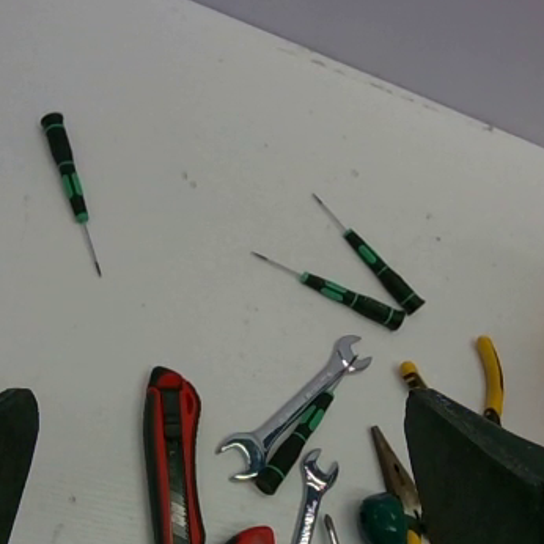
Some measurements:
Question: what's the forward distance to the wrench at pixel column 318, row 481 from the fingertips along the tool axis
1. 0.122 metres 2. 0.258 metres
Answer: 1

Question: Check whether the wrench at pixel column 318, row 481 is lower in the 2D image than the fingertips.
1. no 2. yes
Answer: 2

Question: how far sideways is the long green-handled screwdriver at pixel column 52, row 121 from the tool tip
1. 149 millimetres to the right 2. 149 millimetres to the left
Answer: 2

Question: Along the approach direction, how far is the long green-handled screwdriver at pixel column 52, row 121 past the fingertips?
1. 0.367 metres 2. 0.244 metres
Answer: 1

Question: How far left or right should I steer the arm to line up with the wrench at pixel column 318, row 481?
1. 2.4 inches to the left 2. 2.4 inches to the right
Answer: 2

